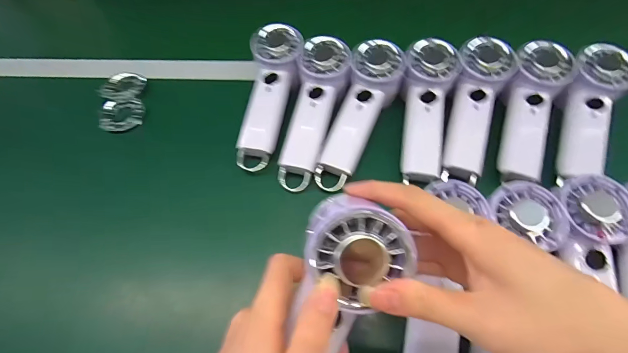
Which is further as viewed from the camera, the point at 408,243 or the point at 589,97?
the point at 589,97

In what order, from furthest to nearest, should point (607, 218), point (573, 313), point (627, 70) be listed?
point (627, 70) → point (607, 218) → point (573, 313)

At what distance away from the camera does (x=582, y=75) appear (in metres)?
0.369

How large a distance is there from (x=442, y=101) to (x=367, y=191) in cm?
23.1

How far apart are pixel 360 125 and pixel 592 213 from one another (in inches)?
9.05

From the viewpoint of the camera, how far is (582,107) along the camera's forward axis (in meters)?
0.375

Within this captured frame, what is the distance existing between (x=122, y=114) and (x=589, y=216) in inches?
21.36

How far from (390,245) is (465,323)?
0.053 metres

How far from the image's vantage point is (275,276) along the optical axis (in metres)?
0.203

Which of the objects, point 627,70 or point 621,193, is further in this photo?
point 627,70

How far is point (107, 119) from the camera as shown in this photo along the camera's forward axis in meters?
0.429

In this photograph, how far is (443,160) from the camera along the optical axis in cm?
36.6

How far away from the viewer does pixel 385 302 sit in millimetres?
177

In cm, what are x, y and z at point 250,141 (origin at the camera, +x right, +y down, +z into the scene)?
(-7.6, -4.1, 38.2)

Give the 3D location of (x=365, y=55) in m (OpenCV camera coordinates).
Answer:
(0.062, -0.147, 0.391)

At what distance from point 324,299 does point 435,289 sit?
6.0cm

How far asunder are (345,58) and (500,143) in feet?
0.687

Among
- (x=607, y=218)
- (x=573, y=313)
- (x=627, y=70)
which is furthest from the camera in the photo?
(x=627, y=70)

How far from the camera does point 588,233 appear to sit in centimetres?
28.0

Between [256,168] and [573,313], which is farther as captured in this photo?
[256,168]

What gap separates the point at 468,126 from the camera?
373 millimetres

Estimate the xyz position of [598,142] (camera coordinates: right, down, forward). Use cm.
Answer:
(31.8, -3.8, 36.0)

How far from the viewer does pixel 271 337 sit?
0.578 ft
